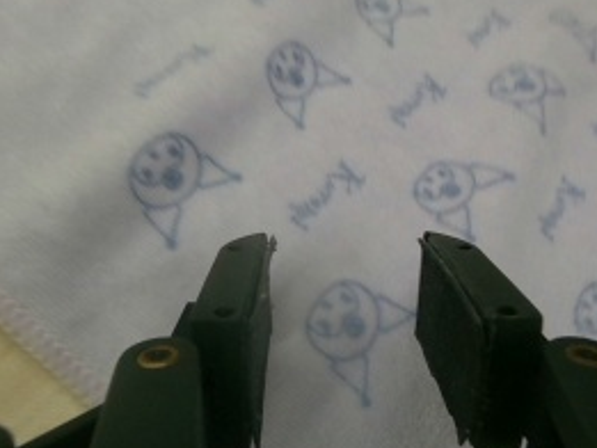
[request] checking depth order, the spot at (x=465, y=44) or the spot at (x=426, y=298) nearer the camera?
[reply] the spot at (x=426, y=298)
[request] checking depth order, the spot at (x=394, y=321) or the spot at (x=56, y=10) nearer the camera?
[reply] the spot at (x=394, y=321)
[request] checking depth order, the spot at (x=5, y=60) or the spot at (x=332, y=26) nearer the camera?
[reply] the spot at (x=5, y=60)
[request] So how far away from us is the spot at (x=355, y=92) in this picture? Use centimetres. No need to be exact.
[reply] about 16 cm
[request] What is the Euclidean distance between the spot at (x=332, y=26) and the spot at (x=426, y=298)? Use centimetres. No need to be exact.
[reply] about 12 cm
